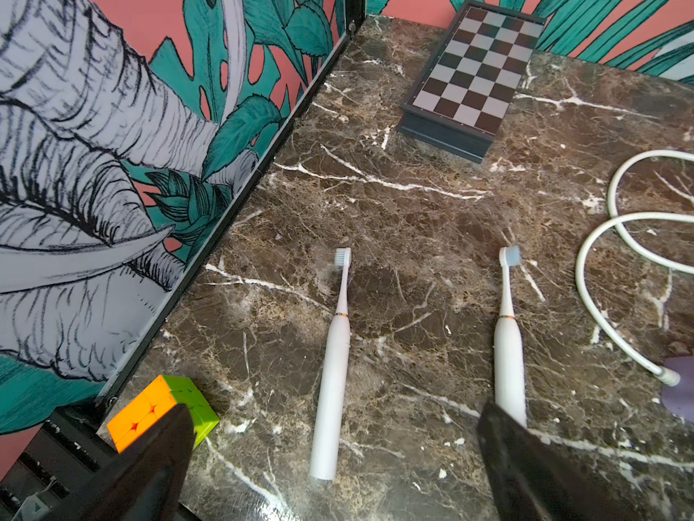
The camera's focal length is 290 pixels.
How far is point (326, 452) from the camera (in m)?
0.258
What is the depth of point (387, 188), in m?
0.387
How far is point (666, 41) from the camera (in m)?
0.418
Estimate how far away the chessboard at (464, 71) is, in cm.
39.2
